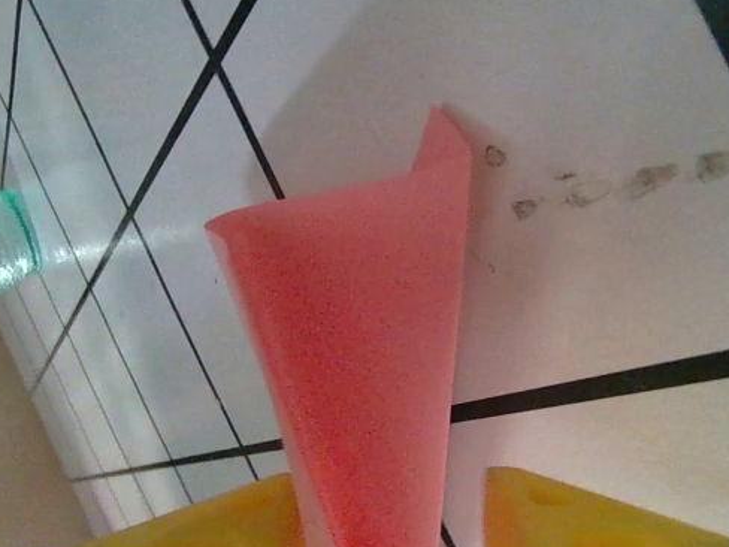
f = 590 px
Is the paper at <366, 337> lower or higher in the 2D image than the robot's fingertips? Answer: Higher.
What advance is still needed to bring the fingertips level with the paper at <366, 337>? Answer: 1.0 cm forward.
